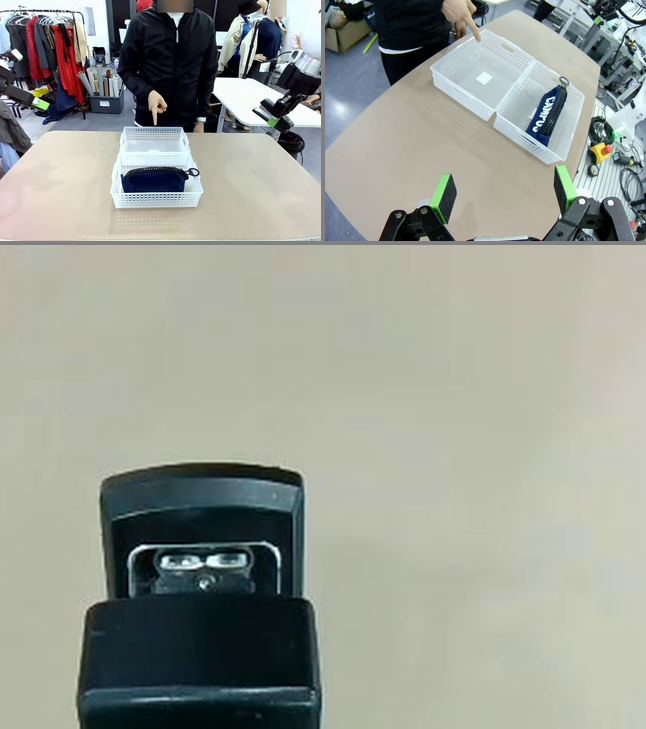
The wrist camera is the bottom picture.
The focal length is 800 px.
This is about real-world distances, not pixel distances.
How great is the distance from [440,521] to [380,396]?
0.234 ft

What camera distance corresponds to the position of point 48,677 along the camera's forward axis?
39.1cm

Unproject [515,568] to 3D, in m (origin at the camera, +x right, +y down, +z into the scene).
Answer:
(0.104, 0.041, 0.425)

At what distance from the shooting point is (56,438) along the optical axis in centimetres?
39.5

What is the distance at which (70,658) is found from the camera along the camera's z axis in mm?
393

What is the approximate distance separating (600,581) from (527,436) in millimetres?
90

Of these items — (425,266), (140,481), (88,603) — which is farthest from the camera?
(425,266)

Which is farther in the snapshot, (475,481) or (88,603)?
(475,481)

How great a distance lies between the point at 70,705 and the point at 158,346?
19.2 cm

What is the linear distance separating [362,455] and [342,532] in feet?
0.135

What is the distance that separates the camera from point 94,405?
398 millimetres

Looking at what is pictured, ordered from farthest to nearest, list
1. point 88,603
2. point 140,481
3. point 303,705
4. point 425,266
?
point 425,266
point 88,603
point 140,481
point 303,705

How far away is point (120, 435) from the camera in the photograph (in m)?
0.400

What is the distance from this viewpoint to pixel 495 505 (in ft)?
1.392

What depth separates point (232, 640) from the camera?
9.3 centimetres

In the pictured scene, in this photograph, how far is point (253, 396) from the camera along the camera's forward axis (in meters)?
0.409

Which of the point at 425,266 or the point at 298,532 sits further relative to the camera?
the point at 425,266

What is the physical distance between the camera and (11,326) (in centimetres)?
39.4

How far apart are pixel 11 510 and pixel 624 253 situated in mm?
371

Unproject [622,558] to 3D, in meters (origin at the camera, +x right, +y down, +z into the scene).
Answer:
(0.170, 0.036, 0.434)

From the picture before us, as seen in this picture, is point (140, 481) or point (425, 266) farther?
point (425, 266)

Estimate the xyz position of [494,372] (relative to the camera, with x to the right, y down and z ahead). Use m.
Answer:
(0.092, -0.062, 0.426)

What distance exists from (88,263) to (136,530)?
327 millimetres
